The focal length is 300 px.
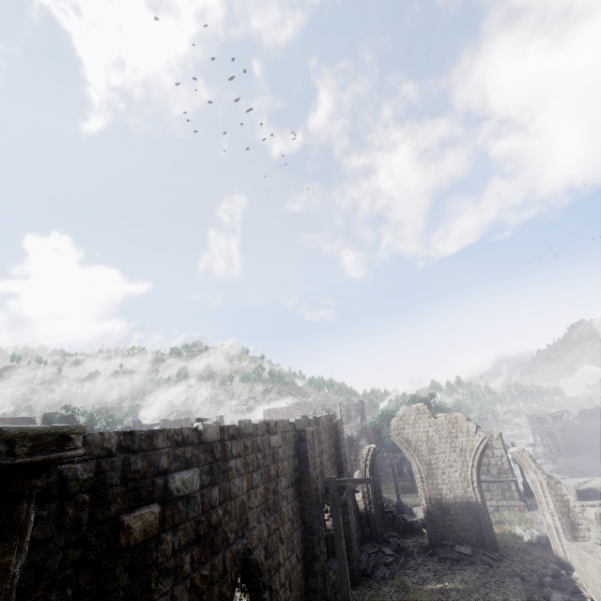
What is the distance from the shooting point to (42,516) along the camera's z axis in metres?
3.28

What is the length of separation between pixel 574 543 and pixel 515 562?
13.2ft

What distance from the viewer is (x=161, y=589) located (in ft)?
15.5

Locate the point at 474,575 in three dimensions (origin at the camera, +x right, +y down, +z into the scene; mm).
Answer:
(7971, 12568, 13750)

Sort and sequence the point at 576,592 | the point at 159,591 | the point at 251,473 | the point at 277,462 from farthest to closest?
the point at 576,592
the point at 277,462
the point at 251,473
the point at 159,591

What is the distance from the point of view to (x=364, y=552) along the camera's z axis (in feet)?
52.5

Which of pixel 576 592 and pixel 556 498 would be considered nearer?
pixel 576 592

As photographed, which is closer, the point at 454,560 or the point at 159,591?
the point at 159,591

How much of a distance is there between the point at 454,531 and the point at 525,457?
5.65 meters

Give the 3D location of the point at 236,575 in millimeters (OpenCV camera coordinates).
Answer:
(-1350, 5763, 6305)

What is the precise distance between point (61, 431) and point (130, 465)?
2960 mm

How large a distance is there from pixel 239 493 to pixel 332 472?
8.85m

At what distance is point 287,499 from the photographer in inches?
376

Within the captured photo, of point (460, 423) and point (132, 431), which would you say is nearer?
point (132, 431)

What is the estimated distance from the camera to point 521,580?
522 inches

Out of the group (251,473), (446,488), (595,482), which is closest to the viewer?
(251,473)

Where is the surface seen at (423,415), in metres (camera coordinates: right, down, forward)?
(7.78, 7.25, 18.94)

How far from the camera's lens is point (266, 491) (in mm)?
8336

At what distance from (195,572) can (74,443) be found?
15.5 ft

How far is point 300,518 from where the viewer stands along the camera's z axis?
398 inches

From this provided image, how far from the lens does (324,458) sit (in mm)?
13789

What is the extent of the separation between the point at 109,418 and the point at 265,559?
38110 millimetres

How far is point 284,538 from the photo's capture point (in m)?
8.65
